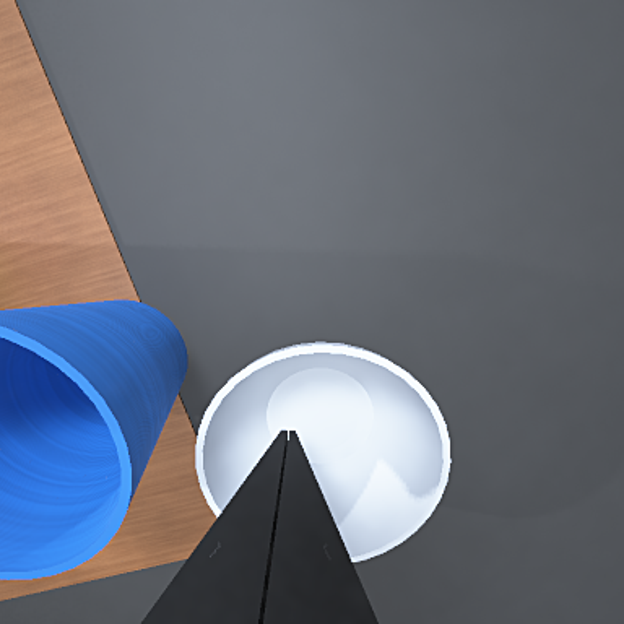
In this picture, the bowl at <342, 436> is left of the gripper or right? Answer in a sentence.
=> The bowl at <342, 436> lies to the gripper's right.
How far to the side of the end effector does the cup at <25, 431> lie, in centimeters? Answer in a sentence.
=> With respect to the gripper tips, the lateral displacement of the cup at <25, 431> is 11.0 centimeters left.
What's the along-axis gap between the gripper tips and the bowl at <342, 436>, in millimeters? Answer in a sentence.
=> Only counting the approach direction, the bowl at <342, 436> is forward of the fingertip plane by 24 millimeters.
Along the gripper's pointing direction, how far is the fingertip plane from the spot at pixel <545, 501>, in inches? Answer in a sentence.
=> The approach-axis offset between the TCP and the spot at pixel <545, 501> is 1.2 inches.
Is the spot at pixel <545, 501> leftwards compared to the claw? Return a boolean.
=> false
